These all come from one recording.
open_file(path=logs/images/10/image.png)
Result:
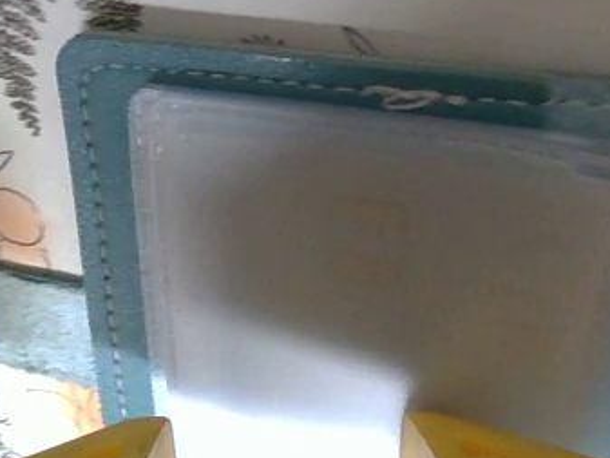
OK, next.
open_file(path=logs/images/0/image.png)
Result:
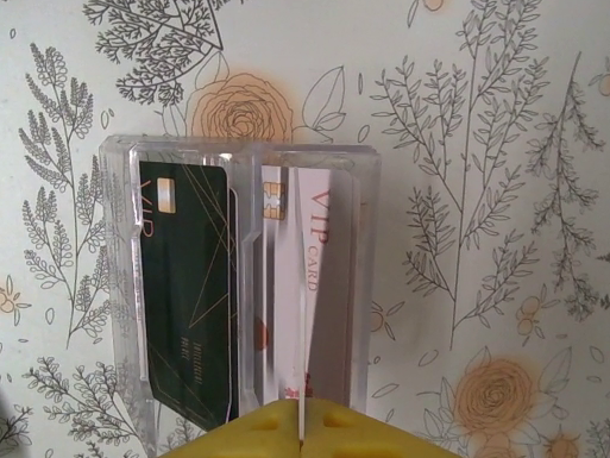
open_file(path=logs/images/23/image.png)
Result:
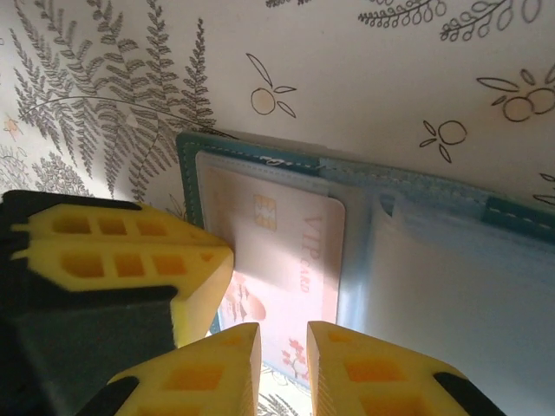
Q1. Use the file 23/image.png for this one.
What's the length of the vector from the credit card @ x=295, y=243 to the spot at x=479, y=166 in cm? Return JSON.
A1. {"value_cm": 5.6}

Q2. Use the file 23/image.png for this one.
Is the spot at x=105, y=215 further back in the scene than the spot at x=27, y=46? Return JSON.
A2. {"value": false}

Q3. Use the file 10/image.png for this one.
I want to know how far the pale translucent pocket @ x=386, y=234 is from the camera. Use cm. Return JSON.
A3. {"value_cm": 8.6}

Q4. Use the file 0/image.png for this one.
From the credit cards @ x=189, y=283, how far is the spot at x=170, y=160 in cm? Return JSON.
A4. {"value_cm": 3.9}

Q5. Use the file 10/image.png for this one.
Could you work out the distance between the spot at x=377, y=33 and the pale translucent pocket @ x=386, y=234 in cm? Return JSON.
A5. {"value_cm": 2.4}

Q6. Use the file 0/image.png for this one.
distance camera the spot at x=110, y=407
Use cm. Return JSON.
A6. {"value_cm": 18.7}

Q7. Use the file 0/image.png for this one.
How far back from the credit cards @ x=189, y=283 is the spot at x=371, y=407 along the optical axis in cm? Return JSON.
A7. {"value_cm": 6.4}

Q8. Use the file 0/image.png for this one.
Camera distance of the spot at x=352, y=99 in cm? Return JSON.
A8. {"value_cm": 18.3}

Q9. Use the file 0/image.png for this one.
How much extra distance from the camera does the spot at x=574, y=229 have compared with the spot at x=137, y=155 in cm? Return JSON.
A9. {"value_cm": 5.7}

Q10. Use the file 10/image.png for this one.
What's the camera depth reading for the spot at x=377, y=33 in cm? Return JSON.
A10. {"value_cm": 7.8}

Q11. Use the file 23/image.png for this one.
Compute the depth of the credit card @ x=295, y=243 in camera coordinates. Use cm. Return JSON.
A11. {"value_cm": 10.9}

